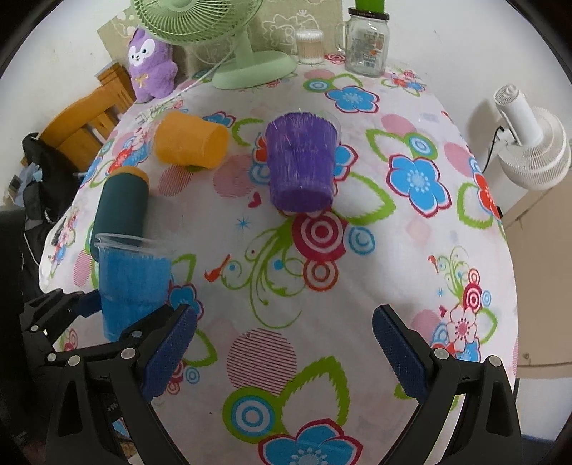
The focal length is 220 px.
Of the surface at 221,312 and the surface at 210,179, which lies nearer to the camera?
surface at 221,312
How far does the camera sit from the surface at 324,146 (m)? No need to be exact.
0.17
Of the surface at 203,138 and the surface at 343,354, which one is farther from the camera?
surface at 203,138
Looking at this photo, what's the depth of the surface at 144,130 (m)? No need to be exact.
0.32
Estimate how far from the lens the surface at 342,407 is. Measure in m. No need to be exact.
0.14
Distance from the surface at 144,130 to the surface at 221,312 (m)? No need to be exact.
0.38
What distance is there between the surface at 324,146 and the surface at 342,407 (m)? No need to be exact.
0.21
